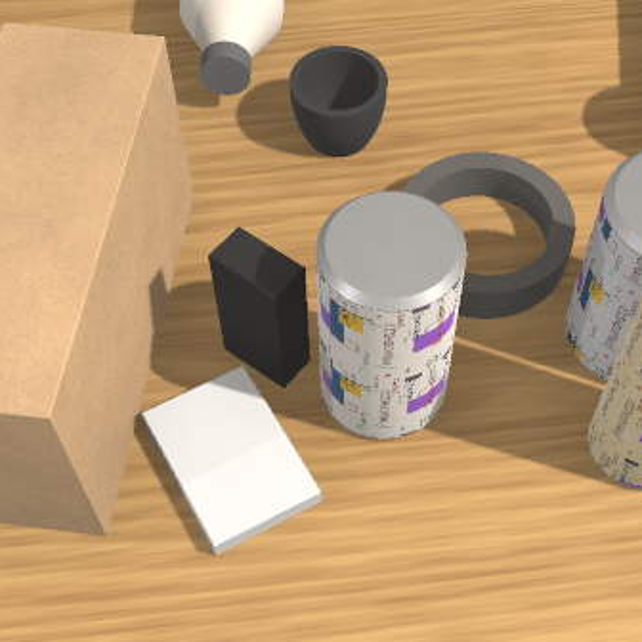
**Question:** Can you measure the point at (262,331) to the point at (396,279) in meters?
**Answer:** 0.102

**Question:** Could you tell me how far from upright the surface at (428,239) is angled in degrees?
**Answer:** 90

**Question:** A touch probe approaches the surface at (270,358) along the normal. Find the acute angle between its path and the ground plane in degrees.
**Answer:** 0

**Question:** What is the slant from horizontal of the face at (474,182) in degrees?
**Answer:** 90

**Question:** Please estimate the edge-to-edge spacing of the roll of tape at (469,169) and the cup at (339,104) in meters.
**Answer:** 0.042

